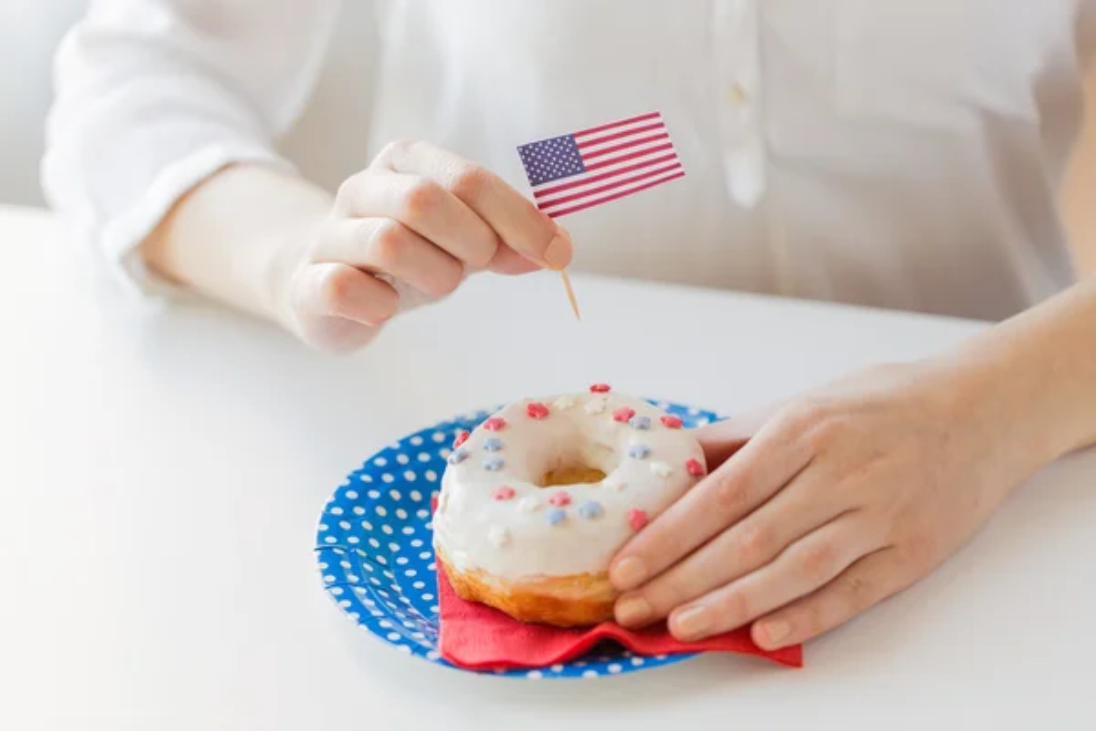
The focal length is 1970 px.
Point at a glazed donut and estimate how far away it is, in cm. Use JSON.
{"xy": [558, 501], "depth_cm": 68.0}
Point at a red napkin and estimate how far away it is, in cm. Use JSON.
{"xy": [556, 644], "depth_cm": 66.0}
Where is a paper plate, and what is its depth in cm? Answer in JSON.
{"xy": [404, 558], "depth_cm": 72.5}
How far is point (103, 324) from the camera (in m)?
0.892
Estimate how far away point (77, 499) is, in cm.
74.8
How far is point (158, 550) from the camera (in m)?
0.716
